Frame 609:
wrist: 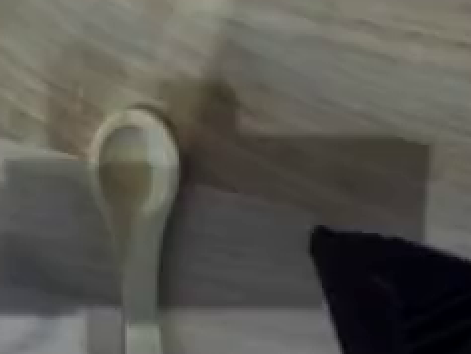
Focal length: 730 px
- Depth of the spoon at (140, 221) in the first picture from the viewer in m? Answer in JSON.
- {"answer_m": 0.202}
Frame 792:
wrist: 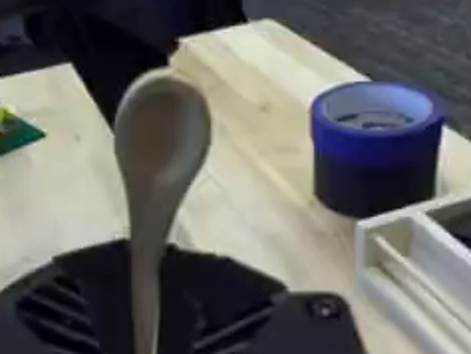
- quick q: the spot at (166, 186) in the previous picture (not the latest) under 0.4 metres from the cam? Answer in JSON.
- {"answer": true}
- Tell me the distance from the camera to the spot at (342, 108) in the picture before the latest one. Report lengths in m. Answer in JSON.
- {"answer_m": 0.197}
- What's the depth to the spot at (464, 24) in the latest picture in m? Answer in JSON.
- {"answer_m": 3.255}
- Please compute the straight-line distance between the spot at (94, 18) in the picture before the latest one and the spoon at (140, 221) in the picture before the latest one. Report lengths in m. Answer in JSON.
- {"answer_m": 0.057}
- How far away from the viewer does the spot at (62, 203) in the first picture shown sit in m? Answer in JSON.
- {"answer_m": 0.204}
